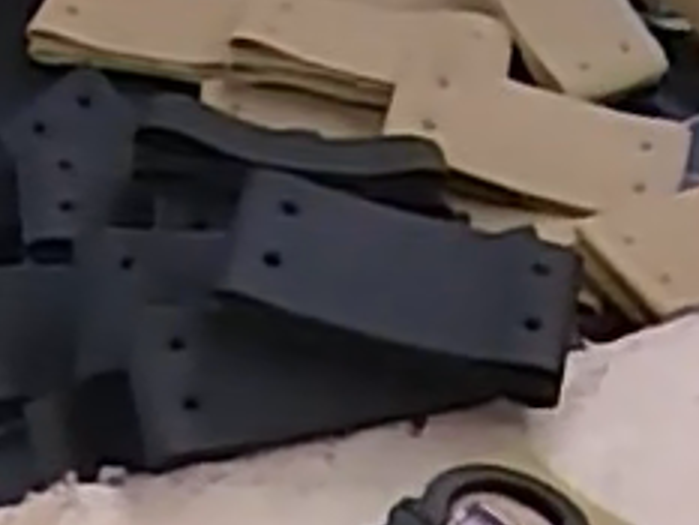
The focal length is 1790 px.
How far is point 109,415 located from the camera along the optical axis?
0.325 meters

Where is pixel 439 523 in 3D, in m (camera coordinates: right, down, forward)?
(0.014, 0.041, 0.279)

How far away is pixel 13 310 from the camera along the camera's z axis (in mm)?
345

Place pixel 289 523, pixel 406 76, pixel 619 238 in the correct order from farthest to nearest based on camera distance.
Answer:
pixel 406 76
pixel 619 238
pixel 289 523

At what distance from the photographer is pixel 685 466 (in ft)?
0.995

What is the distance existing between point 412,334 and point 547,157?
0.286ft

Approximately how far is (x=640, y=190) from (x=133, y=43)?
129 millimetres

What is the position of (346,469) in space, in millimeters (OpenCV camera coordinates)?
(0, 35, 304)

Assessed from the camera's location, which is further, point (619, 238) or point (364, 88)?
point (364, 88)

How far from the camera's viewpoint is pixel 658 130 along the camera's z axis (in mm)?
385

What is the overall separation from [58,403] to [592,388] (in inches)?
3.78

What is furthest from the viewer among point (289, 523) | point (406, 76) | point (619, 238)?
point (406, 76)

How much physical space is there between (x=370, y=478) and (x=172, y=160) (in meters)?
0.076

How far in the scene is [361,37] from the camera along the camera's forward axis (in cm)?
40.2

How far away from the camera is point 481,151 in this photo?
378 mm

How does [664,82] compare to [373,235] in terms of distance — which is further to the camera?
[664,82]

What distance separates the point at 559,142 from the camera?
0.380 meters

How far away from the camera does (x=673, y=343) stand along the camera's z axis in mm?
327

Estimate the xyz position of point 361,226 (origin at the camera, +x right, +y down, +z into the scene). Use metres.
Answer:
(0.002, -0.006, 0.312)

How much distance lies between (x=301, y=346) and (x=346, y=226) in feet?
0.076

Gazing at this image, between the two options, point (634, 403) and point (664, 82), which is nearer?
point (634, 403)

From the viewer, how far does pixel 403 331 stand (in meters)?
0.304

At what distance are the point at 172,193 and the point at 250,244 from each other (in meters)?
0.037
